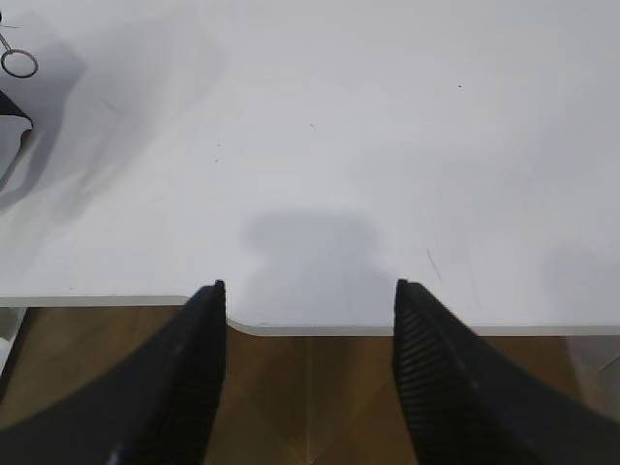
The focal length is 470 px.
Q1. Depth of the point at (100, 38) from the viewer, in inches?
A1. ~21.5 inches.

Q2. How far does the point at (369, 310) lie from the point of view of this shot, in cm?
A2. ~33.9 centimeters.

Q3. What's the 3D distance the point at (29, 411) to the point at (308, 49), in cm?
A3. ~104.6 centimeters.

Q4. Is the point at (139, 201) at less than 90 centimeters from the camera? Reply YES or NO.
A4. YES.

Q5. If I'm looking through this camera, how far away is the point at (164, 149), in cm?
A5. ~43.8 centimeters.

